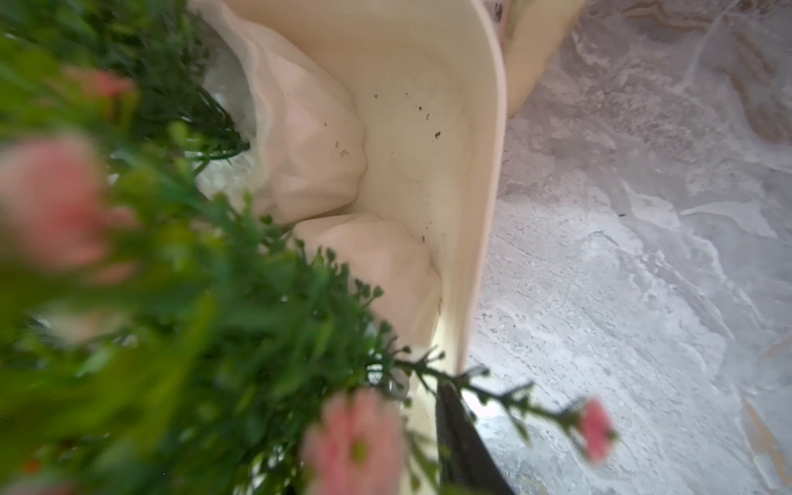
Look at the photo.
[request] What horizontal-and-vertical displacement aligns the gripper with the storage box near (429, 107) in inches?
[reply] Right by 0.6 inches, up by 3.2 inches.
[request] how far till the fingertips are even with the storage box near (429, 107)
(Unit: inches)
[reply] 4.1 inches.
